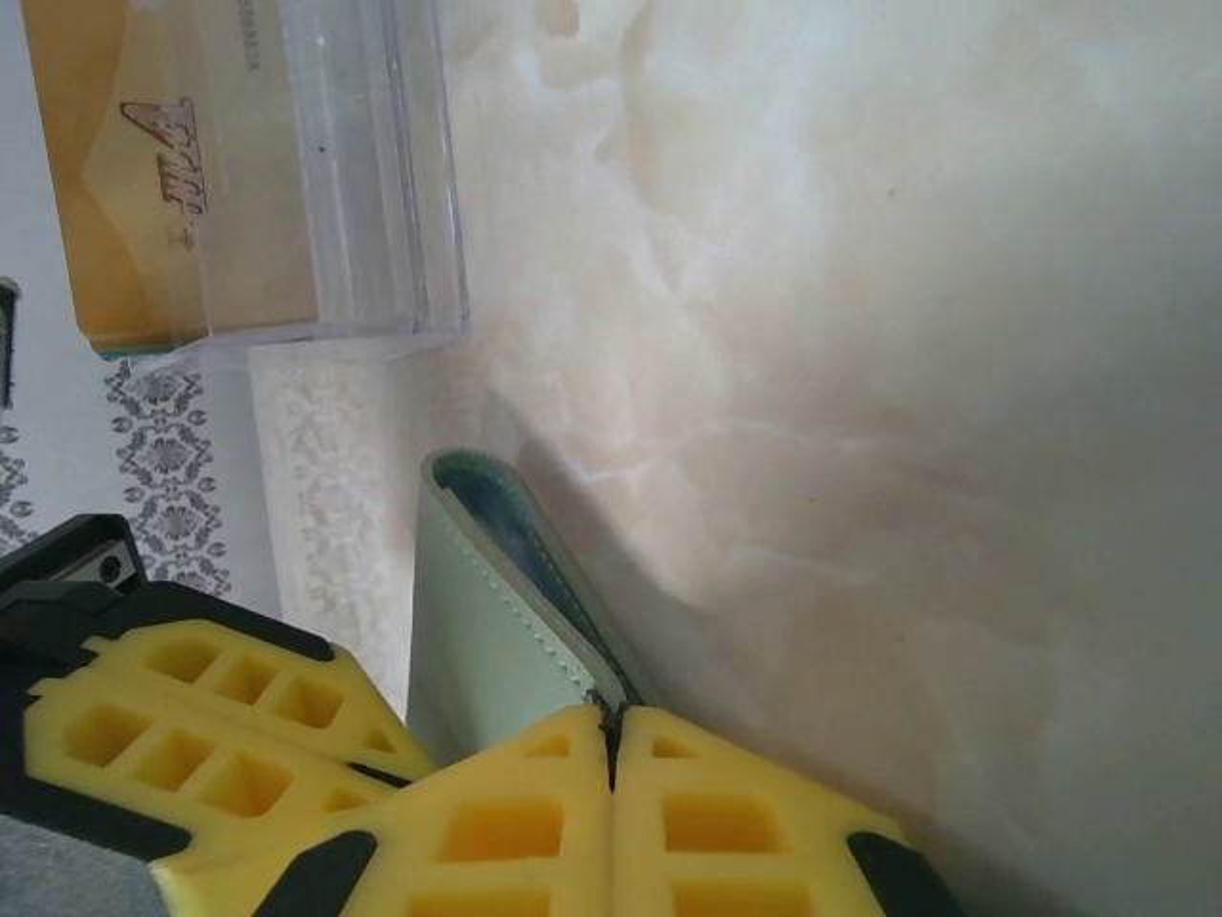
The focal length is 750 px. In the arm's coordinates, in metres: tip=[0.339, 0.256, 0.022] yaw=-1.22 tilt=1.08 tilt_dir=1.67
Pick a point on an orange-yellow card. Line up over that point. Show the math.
Orange-yellow card: pixel (174, 172)
Going straight down, the gripper lands at: (694, 724)
Error right in the image ≈ -0.132 m
Error up in the image ≈ 0.082 m
Image right, in the arm's axes = (cos(yaw), sin(yaw)) = (cos(-1.22), sin(-1.22)) = (0.344, -0.939)
Image up, in the arm's axes = (-sin(yaw), cos(yaw)) = (0.939, 0.344)
Move = error right · image right + error up · image up = -0.132 · (0.344, -0.939) + 0.082 · (0.939, 0.344) = (0.032, 0.152) m
Goal = tip + move = (0.339, 0.256) + (0.032, 0.152) = (0.371, 0.408) m
Distance to move = √(0.032² + 0.152²) = 0.155 m
Already lined up (within 0.02 m)? 0.155 ≥ 0.02, so no
